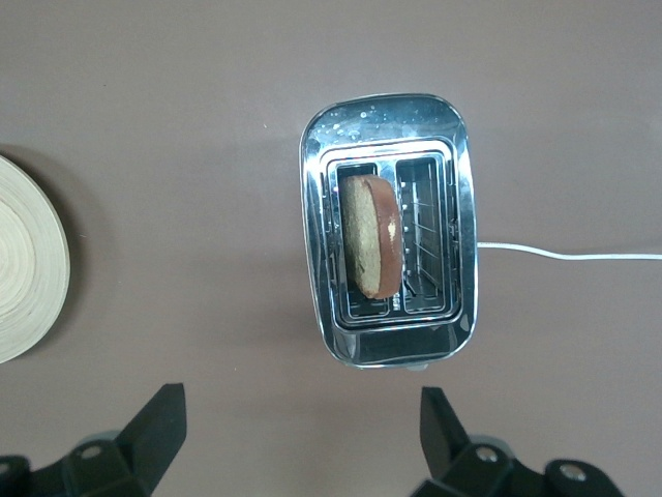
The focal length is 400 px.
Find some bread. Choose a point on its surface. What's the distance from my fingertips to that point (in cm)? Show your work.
Where the fingertips would meet: pixel (307, 396), depth ≈ 16.4 cm
Bread: pixel (368, 206), depth ≈ 32.3 cm
Forward = object depth - fingertip depth = 32.3 - 16.4 = 15.9 cm
Right of the fingertips ≈ 3.9 cm
Down from the fingertips ≈ -9.5 cm
Total distance = √(forward² + right² + down²) = √(15.9² + 3.9² + (-9.5)²) = 18.9 cm
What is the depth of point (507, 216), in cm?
53.9
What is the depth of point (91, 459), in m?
0.102
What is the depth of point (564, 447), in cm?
59.0
